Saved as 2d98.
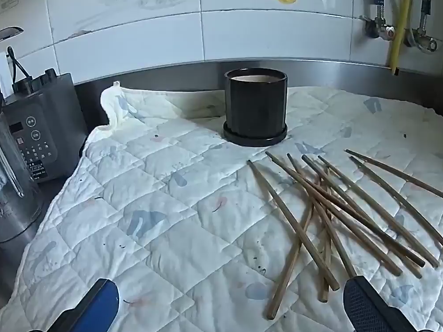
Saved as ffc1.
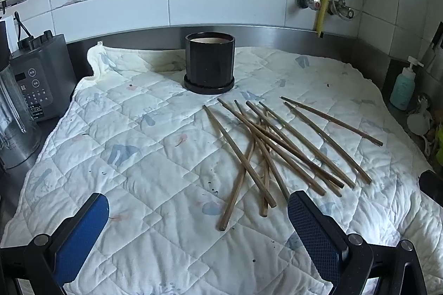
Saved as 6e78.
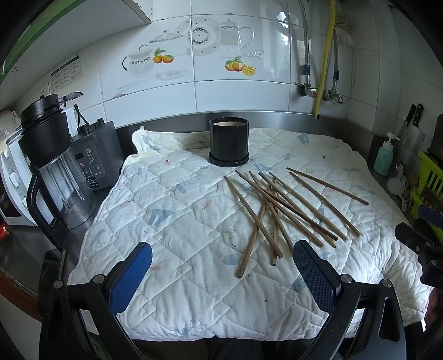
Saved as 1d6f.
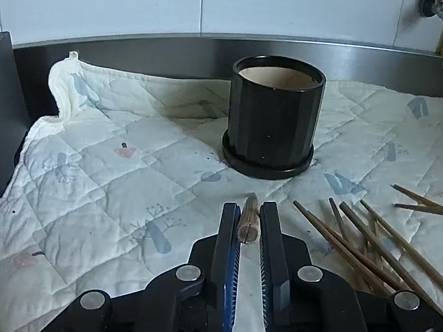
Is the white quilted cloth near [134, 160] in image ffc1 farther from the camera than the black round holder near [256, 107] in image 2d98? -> No.
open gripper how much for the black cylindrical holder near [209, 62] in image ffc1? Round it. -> About 10 centimetres.
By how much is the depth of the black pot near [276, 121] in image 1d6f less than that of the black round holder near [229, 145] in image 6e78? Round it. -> 9 centimetres.
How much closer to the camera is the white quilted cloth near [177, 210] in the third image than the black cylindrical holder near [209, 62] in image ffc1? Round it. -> 10 centimetres.
